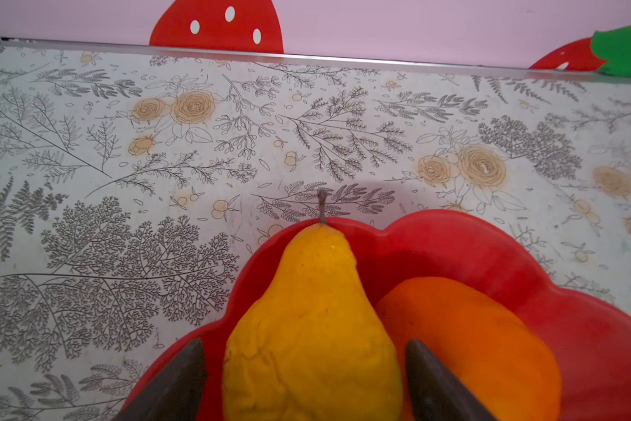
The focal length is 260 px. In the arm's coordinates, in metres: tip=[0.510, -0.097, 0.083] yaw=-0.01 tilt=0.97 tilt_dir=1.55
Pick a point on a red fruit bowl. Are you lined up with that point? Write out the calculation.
Red fruit bowl: pixel (606, 343)
Where the gripper would land if lowered vertically: (303, 355)
Gap right in the image ≈ 0.143 m
Gap up in the image ≈ 0.002 m
Image right, in the arm's axes = (cos(yaw), sin(yaw)) = (cos(-0.01), sin(-0.01)) = (1.000, -0.010)
Image up, in the arm's axes = (-sin(yaw), cos(yaw)) = (0.010, 1.000)
Move = gap right × image right + gap up × image up = 0.143 × (1.000, -0.010) + 0.002 × (0.010, 1.000) = (0.143, 0.001) m
Goal = tip + move = (0.510, -0.097) + (0.143, 0.001) = (0.653, -0.096) m
Distance to move = √(0.143² + 0.001²) = 0.143 m
Lined up (within 0.02 m)? 0.143 ≥ 0.02, so no
